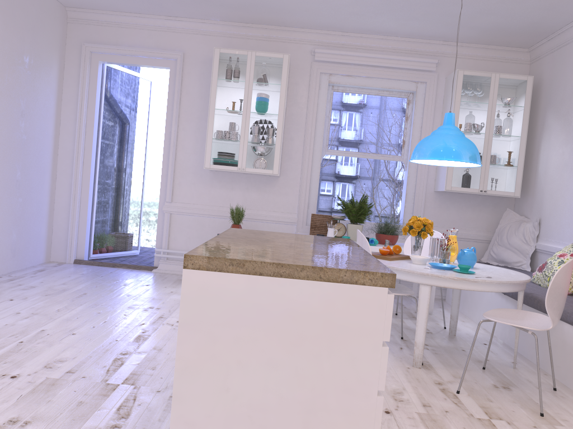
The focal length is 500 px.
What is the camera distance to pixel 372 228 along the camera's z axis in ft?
17.3

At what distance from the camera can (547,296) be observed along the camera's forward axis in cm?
266

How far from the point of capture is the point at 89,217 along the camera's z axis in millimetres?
5917

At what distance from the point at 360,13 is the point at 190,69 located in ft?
6.61

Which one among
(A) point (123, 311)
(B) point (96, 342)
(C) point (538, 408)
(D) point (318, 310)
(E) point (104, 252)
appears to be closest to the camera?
(D) point (318, 310)

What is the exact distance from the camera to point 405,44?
567cm

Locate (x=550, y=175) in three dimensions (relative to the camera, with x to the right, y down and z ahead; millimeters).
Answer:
(2668, -392, 5008)

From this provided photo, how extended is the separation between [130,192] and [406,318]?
156 inches

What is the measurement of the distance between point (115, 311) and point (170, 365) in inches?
48.8

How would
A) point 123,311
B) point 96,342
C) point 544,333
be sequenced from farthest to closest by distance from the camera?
point 123,311 → point 544,333 → point 96,342

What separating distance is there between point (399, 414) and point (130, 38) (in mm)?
5017

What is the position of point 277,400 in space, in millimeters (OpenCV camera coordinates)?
(-29, 577, 1539)

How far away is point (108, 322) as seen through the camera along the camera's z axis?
3606 millimetres

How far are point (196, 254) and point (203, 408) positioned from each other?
478 mm

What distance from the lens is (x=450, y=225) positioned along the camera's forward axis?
577 cm

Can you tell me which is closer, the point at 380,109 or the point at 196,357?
the point at 196,357

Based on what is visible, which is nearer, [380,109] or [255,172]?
[255,172]

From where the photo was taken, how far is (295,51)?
5.70m

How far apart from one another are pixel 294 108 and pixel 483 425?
13.4 ft

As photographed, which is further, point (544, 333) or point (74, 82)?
point (74, 82)

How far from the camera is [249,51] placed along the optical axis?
5319 mm

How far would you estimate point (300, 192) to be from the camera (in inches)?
227

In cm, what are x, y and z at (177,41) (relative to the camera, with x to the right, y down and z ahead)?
(-125, -199, 571)
